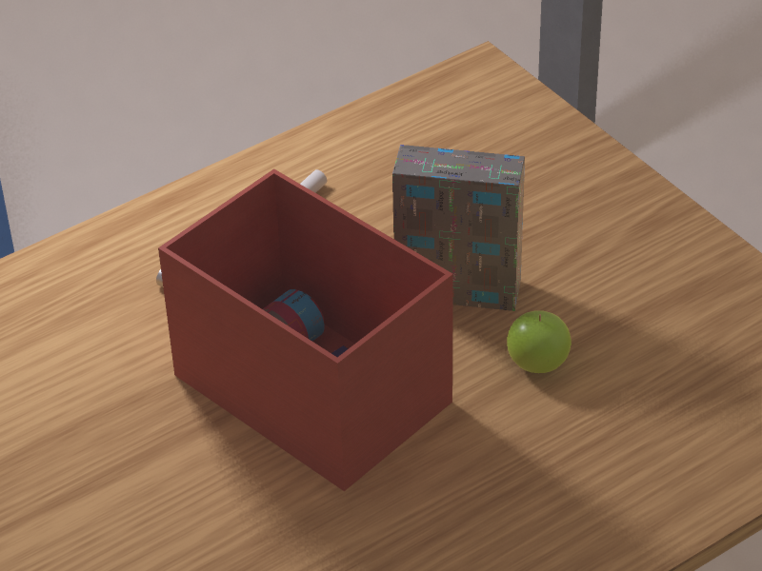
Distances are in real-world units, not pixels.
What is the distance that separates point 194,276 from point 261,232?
0.616 ft

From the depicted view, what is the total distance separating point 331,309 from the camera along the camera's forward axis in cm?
263.2

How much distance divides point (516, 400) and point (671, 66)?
81.72 inches

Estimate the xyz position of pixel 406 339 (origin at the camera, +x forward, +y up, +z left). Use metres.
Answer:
(2.398, -0.064, -0.030)

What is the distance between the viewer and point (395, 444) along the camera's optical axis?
2.50 meters

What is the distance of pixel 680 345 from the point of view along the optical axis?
2.62 meters

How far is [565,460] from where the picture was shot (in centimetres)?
248.3

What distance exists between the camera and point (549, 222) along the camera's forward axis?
2.81m

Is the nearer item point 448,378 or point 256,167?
point 448,378

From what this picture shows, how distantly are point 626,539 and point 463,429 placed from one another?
260 millimetres

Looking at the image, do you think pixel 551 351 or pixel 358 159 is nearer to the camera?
pixel 551 351

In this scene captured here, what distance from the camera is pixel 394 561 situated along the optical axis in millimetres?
2372

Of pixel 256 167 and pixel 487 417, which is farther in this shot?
pixel 256 167

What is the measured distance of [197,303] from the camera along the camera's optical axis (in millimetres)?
2460

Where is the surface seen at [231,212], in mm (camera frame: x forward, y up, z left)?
(2526, 91, 186)

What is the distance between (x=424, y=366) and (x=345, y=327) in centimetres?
20.2

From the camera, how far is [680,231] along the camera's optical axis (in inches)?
109.80
